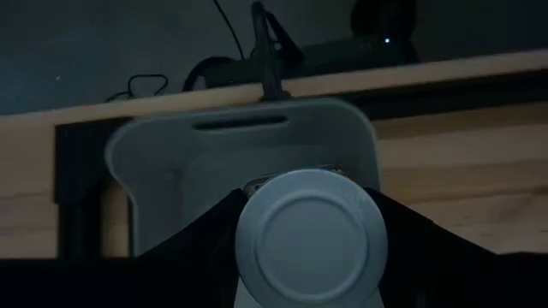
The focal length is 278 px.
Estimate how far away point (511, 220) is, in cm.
20.0
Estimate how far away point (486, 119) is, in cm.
21.2
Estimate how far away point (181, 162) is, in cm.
21.6
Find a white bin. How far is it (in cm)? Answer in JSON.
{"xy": [240, 154], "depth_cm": 22.2}
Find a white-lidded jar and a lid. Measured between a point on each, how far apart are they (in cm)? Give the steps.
White-lidded jar: pixel (310, 238), depth ≈ 8.1 cm
Lid: pixel (256, 197), depth ≈ 8.6 cm
Offset across the image ≈ 2.0 cm
Depth offset = 8.6 - 8.1 = 0.5 cm
Straight-line distance = √(offset across the image² + depth offset²) = √(2.0² + 0.5²) = 2.1 cm
